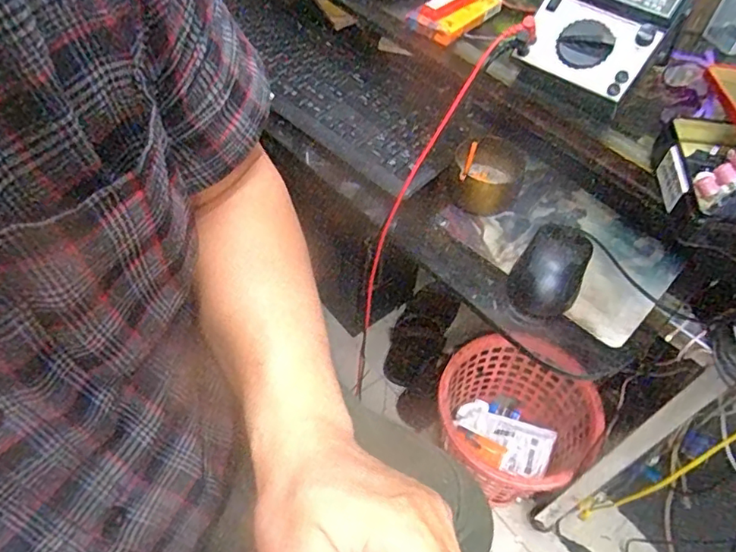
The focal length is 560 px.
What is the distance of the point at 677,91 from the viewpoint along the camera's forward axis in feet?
1.818

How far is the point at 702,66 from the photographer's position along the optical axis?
1.752 feet

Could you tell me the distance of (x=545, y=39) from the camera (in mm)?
503

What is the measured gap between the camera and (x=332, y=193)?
639 millimetres

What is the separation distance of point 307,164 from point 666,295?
1.327 feet

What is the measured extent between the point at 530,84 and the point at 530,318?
218mm

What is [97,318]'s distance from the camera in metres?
0.255

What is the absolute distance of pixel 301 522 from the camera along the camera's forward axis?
0.798 feet

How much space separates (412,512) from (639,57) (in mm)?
429

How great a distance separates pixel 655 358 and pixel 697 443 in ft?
0.829

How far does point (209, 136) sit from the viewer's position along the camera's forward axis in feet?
1.064

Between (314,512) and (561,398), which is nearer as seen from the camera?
(314,512)

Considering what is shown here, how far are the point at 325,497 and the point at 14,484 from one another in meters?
0.154

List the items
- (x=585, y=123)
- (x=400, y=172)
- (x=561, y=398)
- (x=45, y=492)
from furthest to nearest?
(x=561, y=398) → (x=400, y=172) → (x=585, y=123) → (x=45, y=492)

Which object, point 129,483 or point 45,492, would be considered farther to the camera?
point 129,483

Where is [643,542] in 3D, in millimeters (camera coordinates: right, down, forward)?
(515, 499, 1053)

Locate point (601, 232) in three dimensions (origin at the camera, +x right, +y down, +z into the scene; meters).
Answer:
(0.246, -0.046, 0.594)

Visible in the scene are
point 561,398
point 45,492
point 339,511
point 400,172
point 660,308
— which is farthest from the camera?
point 561,398

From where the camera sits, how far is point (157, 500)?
334 mm

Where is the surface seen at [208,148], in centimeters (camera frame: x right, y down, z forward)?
(-9.3, -7.4, 32.6)

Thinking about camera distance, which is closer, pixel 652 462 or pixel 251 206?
pixel 251 206

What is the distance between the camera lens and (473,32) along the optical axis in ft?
1.915

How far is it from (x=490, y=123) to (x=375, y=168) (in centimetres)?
13.3
